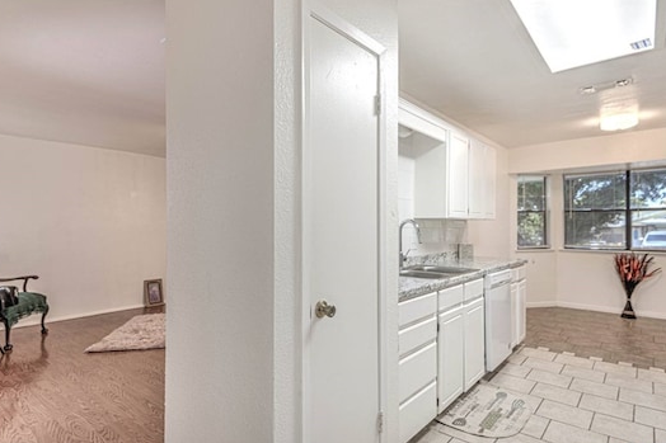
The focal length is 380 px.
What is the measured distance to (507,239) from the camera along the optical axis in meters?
5.65

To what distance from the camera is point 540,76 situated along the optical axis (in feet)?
9.70

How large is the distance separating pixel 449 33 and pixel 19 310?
459 centimetres

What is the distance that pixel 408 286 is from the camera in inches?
85.6

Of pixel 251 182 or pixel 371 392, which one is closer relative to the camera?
pixel 251 182

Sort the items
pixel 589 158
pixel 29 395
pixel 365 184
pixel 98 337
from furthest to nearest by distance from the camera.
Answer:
pixel 589 158, pixel 98 337, pixel 29 395, pixel 365 184

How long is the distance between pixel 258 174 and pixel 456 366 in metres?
2.03

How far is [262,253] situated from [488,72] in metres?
2.46

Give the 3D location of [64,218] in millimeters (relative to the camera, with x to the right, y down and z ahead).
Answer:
(-3652, -38, 5046)

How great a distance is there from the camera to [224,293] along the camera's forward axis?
1.43 metres

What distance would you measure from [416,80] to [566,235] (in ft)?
14.0

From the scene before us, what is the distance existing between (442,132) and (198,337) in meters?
2.60

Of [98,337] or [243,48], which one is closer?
[243,48]

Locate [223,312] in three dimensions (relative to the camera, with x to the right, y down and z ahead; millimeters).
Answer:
(-419, 347, 1430)

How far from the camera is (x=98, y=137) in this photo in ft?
15.9

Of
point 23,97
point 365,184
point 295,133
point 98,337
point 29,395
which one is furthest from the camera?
point 98,337

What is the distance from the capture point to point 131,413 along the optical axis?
2.50 metres

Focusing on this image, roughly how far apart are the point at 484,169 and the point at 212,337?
11.8 feet

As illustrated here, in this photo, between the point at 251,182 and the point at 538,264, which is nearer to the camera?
the point at 251,182

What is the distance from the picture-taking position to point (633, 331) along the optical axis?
4.49m

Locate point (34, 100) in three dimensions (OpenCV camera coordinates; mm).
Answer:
(-2725, -1106, 3378)

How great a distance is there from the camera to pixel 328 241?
147cm

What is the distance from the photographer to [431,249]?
150 inches
